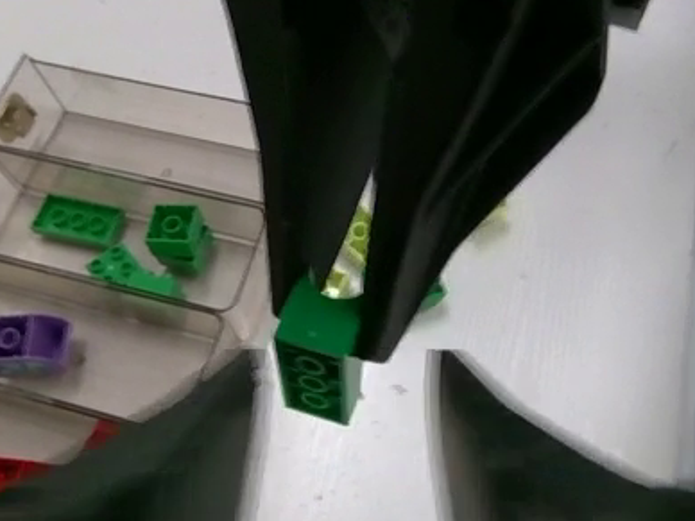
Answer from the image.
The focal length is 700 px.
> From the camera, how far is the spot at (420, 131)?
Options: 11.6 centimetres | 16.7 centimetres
11.6 centimetres
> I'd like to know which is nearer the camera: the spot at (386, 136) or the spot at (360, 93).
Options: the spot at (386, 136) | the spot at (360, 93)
the spot at (386, 136)
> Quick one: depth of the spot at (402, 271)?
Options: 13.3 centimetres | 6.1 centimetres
13.3 centimetres
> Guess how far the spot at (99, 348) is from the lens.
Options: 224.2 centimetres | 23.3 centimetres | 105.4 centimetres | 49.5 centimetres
49.5 centimetres
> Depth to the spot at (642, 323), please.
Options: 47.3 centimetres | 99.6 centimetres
47.3 centimetres
